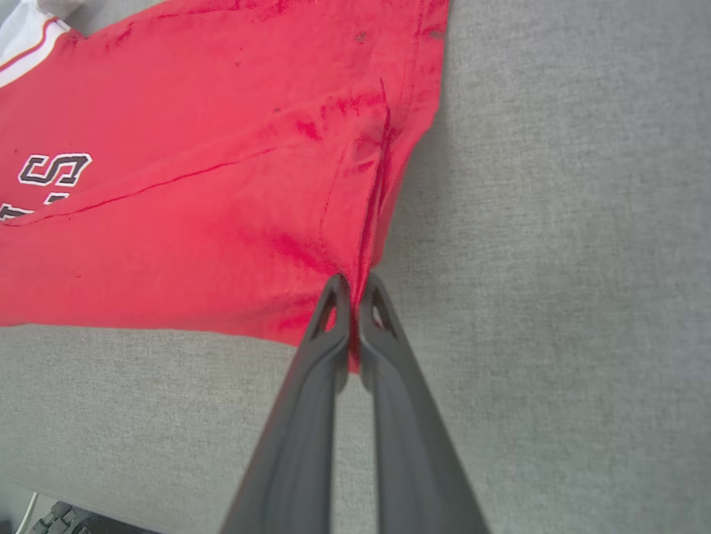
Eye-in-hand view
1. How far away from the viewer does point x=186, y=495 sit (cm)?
~19.9cm
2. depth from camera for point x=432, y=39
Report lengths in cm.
~17.4cm
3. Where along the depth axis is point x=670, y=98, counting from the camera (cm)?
~14.3cm
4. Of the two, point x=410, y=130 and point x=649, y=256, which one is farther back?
point x=410, y=130
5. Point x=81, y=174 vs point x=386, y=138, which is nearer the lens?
point x=386, y=138
